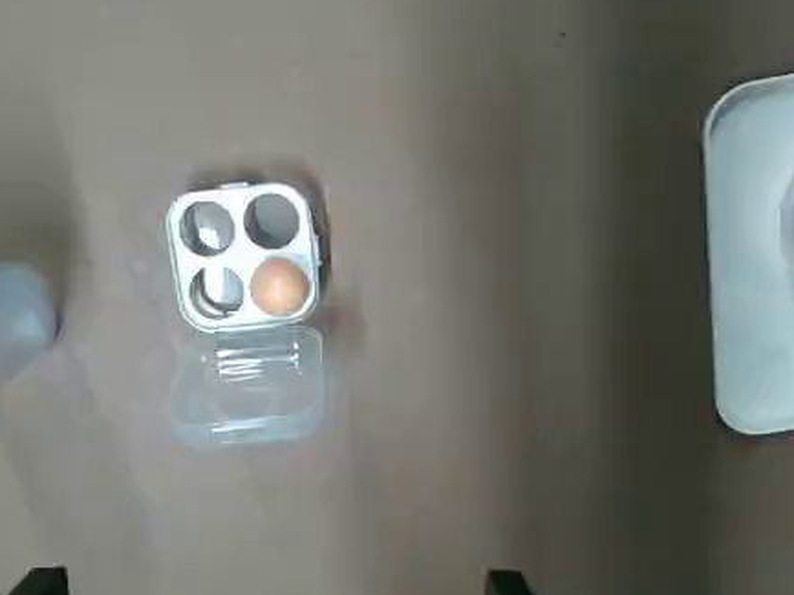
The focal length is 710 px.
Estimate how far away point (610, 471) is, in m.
0.576
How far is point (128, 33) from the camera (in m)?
0.503
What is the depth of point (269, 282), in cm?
49.3
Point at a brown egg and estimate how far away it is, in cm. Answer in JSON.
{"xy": [277, 281], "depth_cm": 49.3}
